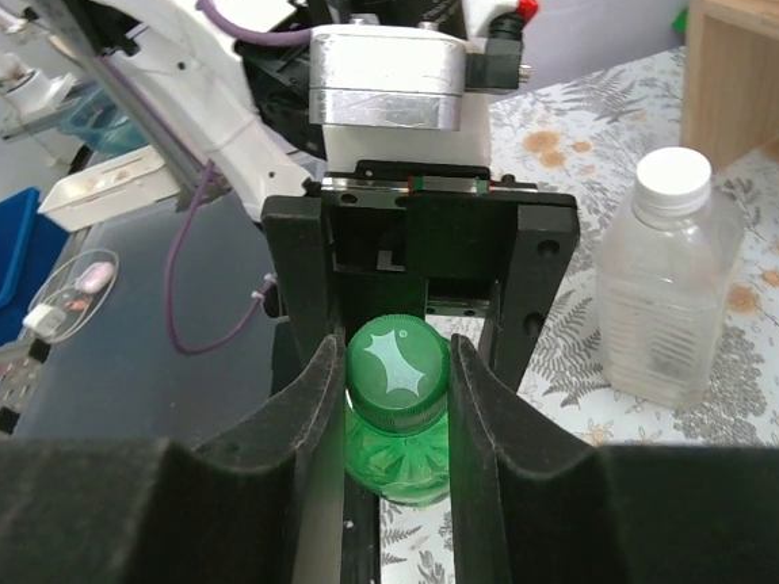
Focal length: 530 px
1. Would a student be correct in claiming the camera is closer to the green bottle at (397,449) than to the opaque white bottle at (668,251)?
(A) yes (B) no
A
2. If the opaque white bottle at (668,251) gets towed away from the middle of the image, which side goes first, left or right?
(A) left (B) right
B
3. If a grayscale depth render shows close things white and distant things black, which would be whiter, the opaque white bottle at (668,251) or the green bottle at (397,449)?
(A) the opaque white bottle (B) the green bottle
B
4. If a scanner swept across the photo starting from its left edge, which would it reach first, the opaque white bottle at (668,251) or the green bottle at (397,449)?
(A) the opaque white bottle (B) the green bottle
B
